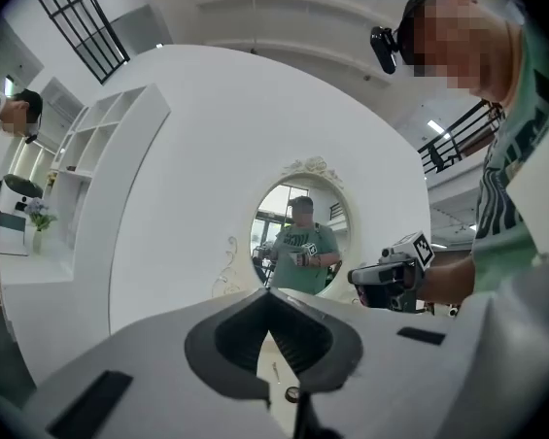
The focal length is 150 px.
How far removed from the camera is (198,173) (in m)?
0.65

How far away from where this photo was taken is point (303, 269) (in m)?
0.63

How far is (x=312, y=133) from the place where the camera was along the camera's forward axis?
29.60 inches

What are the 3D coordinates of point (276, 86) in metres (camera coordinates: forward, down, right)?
(0.832, -0.941, 0.028)

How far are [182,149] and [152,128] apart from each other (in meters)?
0.30

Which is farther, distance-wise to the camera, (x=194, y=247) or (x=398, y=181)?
(x=398, y=181)

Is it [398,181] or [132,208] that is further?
[398,181]

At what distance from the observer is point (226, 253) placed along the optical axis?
57.9cm

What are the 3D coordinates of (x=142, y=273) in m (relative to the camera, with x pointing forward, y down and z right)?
(0.542, 0.271, -0.648)

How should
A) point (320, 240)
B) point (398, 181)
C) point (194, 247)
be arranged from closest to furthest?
point (194, 247) → point (320, 240) → point (398, 181)

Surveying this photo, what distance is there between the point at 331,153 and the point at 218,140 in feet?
2.02

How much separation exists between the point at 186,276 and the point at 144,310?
0.34 metres

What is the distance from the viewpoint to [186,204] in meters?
0.62

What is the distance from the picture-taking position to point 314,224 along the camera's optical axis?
0.67 metres

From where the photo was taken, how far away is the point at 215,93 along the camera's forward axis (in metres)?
0.78

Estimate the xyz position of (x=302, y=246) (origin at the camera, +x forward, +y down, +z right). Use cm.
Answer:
(64.9, 12.0, 12.7)

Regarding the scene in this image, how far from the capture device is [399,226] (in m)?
0.69

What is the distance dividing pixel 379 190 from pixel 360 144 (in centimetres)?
30.8

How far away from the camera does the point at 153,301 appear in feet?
1.70

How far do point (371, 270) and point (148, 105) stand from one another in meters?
1.21

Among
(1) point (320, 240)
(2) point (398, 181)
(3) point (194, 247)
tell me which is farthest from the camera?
(2) point (398, 181)

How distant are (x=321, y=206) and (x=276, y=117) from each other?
0.58 meters

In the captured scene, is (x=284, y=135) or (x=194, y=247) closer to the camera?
(x=194, y=247)
